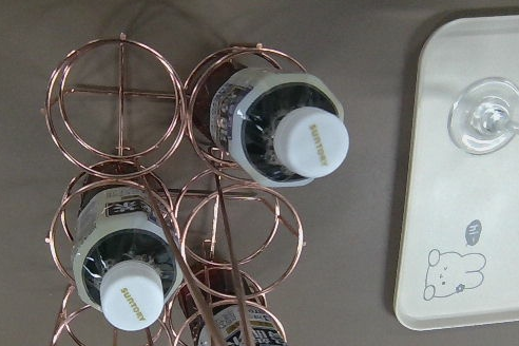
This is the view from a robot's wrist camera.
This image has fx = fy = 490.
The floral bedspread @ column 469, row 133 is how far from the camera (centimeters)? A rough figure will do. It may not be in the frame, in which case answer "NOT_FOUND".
NOT_FOUND
